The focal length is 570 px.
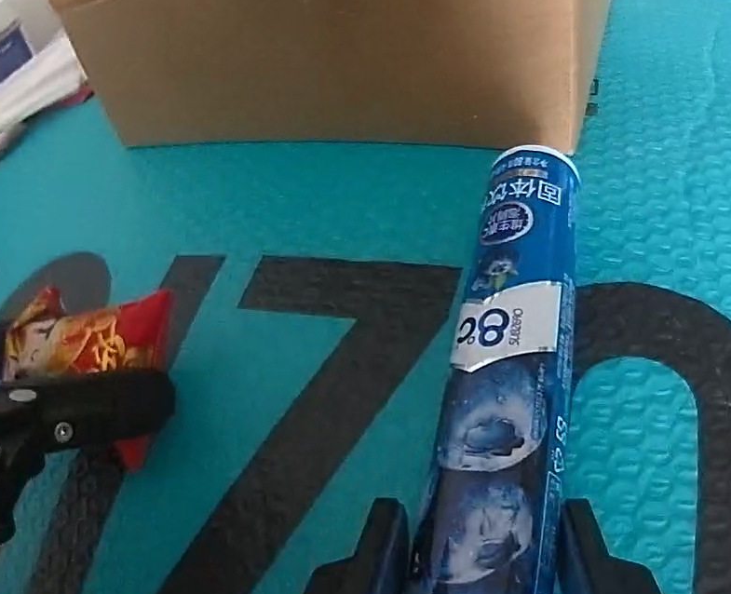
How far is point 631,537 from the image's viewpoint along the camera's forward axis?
10.9cm

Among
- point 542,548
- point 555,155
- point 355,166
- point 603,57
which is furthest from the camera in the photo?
point 603,57

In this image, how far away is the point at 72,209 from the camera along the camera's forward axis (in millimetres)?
262

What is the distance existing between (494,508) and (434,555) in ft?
0.045

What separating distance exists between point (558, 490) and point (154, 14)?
0.219m

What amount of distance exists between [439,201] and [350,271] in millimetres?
40

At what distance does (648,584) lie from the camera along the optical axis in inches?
2.92

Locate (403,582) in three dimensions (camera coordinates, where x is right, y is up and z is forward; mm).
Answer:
(6, -53, 97)

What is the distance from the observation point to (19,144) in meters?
0.352

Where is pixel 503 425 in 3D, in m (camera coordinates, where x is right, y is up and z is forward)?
(0.026, -0.024, 0.104)

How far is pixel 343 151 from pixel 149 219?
3.41 inches

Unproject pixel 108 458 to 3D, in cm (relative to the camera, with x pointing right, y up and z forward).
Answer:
(-8.1, -4.6, 16.0)

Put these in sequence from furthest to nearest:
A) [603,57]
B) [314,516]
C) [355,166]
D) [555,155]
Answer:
[603,57] > [355,166] > [555,155] > [314,516]

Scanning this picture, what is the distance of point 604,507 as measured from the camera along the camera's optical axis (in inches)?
4.53

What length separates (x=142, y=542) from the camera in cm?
14.0

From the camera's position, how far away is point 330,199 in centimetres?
20.7

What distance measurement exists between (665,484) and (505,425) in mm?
47

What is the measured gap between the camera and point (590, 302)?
0.497ft

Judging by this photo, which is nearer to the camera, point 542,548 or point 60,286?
point 542,548

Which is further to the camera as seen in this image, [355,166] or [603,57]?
[603,57]

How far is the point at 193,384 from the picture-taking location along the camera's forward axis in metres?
0.169

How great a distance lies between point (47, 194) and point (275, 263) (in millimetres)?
181

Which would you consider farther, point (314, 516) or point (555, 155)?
point (555, 155)
